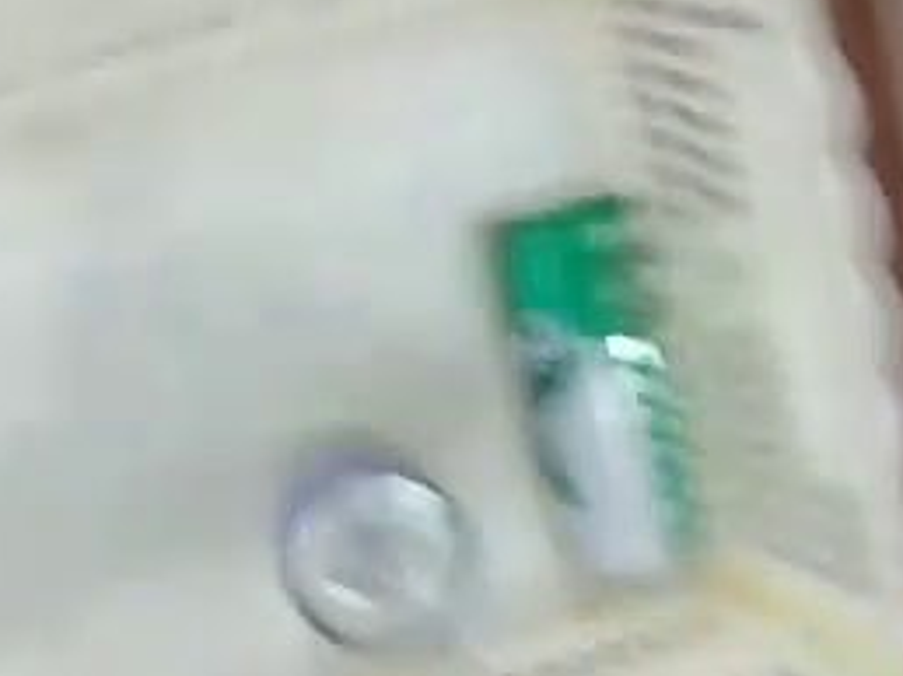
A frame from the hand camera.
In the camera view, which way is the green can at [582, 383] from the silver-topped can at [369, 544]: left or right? right
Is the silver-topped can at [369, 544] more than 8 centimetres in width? no
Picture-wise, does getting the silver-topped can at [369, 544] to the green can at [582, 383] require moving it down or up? up
